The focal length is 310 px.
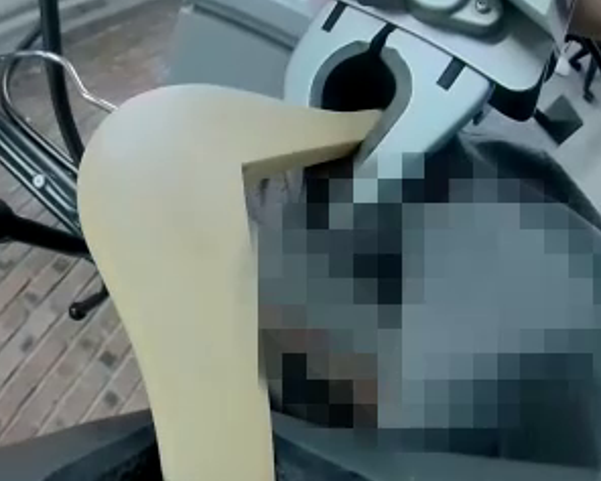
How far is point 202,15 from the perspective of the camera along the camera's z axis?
1.080 feet

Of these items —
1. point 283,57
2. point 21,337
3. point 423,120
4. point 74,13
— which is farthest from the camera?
point 74,13

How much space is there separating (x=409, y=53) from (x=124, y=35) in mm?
1670

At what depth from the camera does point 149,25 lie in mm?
1332

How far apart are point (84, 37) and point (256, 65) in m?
1.388

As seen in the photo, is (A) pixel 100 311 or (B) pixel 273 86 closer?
(B) pixel 273 86

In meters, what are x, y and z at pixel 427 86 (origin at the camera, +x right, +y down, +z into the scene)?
(0.056, -0.064, 0.127)

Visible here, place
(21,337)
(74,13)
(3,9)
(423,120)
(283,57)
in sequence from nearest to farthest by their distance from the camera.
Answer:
(423,120) < (283,57) < (21,337) < (3,9) < (74,13)

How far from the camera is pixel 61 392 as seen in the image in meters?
0.455

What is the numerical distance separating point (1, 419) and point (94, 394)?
21.2 cm

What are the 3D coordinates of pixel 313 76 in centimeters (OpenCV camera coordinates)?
(1.0, -8.1, 14.7)

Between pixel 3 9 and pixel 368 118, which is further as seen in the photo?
pixel 3 9

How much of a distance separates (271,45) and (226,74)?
0.074 m

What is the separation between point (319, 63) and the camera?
144 millimetres

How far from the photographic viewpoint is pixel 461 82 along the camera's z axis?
0.121 metres

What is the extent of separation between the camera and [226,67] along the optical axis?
372 millimetres

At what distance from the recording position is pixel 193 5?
0.322m

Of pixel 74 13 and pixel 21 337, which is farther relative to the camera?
pixel 74 13

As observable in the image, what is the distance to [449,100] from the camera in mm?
125

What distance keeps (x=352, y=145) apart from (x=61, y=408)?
0.695 m

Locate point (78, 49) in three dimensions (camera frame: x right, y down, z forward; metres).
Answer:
(-0.915, -0.893, 1.001)

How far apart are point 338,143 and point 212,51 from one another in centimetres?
34.1

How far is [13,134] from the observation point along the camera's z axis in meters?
0.182
